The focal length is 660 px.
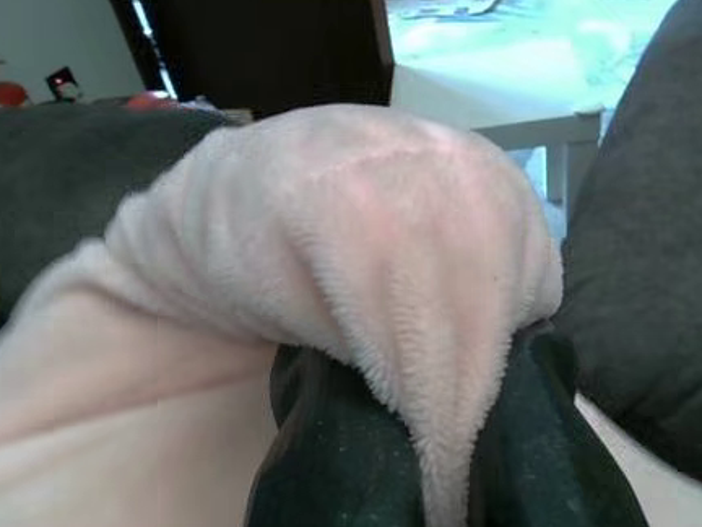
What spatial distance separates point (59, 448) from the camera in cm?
12.5

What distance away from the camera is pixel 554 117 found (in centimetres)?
101.3

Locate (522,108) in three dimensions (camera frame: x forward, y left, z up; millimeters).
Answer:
(1048, -272, 247)

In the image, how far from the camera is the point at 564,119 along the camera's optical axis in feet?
3.321

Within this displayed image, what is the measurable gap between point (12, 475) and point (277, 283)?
0.087m

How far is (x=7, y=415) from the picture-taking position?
12.7cm

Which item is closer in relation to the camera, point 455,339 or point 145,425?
point 455,339

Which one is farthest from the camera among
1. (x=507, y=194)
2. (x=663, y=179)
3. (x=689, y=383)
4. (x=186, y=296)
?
(x=663, y=179)

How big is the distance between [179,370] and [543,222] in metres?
0.073

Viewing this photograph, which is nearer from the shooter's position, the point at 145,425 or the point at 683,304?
the point at 145,425

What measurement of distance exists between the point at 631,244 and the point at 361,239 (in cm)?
38.5

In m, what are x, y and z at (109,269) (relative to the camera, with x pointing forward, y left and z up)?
(0.124, 0.045, -0.001)

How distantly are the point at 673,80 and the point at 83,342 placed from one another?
1.975 ft

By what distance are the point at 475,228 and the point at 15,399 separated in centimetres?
10.2

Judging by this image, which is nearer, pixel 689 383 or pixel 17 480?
pixel 17 480

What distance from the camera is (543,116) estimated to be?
40.07 inches

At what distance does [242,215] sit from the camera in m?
0.075

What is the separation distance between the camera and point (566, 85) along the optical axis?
107.5cm

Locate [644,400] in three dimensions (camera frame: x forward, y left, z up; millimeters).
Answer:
(360, -164, -77)

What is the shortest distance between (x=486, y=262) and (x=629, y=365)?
33.1 centimetres

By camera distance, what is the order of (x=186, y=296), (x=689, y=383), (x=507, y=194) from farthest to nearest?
(x=689, y=383) > (x=186, y=296) > (x=507, y=194)

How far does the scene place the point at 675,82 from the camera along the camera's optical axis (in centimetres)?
58.3

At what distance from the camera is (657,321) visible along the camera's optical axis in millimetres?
363
